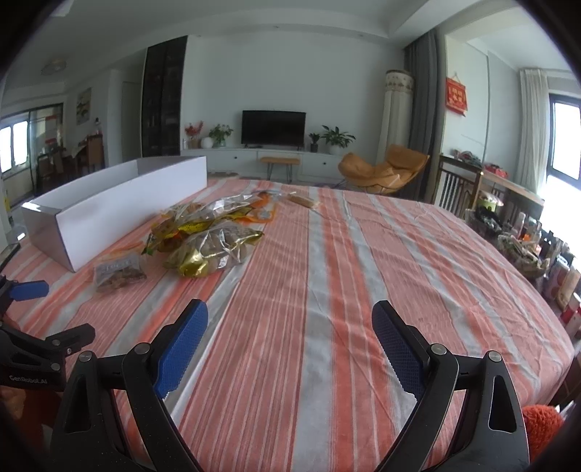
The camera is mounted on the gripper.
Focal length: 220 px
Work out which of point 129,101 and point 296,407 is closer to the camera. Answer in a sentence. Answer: Checking point 129,101 against point 296,407, the one with less depth is point 296,407.
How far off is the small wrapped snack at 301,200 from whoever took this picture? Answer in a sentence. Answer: The z-distance from the camera to the small wrapped snack at 301,200 is 1.9 feet.
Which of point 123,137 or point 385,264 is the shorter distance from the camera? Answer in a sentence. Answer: Of the two, point 123,137 and point 385,264, the one nearest the camera is point 385,264.
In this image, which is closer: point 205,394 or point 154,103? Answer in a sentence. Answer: Of point 205,394 and point 154,103, the camera is closer to point 205,394.
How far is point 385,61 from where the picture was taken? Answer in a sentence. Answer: The image puts point 385,61 at a depth of 7.3 feet.
